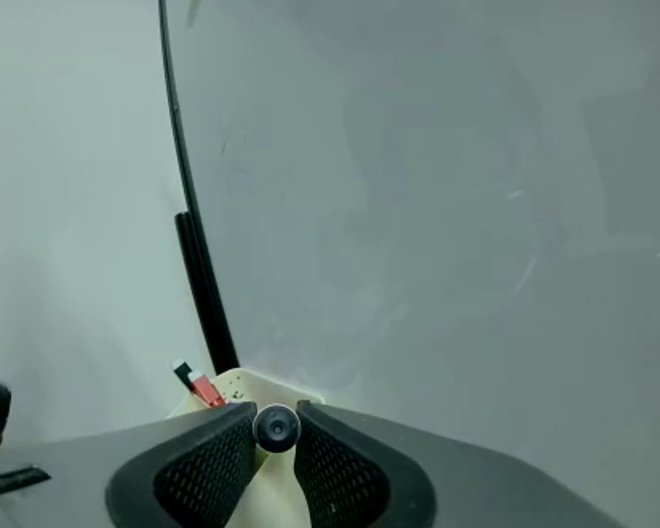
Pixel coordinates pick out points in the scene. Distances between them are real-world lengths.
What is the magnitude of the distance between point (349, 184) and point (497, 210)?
60mm

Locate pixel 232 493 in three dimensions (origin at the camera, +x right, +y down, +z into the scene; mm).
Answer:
(-33, 89, 65)

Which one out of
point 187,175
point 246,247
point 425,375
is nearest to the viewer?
point 425,375

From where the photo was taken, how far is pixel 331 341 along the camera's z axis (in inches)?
5.20

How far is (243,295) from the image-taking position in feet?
0.585

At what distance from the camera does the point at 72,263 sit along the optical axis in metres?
0.240

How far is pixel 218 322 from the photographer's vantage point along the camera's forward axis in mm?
207

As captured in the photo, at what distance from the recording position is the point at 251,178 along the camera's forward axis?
14.7 centimetres

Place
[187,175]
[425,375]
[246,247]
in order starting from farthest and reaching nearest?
[187,175] → [246,247] → [425,375]

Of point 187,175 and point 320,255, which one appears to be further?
point 187,175

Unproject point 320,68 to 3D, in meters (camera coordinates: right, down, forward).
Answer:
(-0.001, -0.096, 0.103)

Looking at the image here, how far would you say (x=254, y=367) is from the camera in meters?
0.191

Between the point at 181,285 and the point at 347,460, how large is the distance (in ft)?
0.947

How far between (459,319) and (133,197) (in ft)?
1.237

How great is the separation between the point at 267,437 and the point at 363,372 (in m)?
0.059

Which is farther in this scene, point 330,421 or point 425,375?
point 425,375

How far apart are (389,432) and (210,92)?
0.245 metres

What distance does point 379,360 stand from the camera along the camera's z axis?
0.115 m

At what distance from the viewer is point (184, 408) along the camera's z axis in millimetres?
159

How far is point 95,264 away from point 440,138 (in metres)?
0.416

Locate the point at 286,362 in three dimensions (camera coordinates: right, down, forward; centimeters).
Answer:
(-2.9, 7.0, 16.1)

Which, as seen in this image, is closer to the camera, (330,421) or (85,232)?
(330,421)

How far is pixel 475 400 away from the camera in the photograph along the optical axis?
8.9 centimetres
